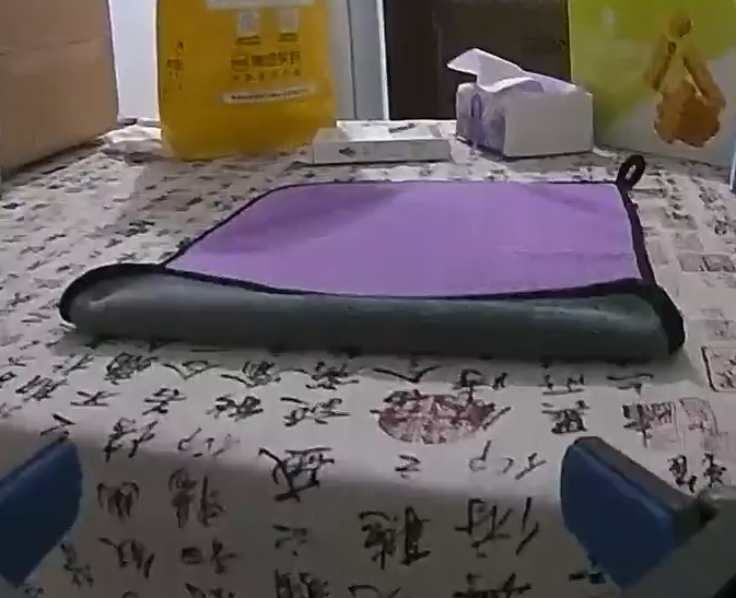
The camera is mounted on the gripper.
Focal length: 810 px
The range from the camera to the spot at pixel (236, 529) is 29 cm.
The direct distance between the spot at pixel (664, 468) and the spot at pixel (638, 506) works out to 17 cm.
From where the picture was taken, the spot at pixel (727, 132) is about 70 cm away.
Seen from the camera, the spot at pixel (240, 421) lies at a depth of 31 cm.
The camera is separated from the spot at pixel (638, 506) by 11 cm.
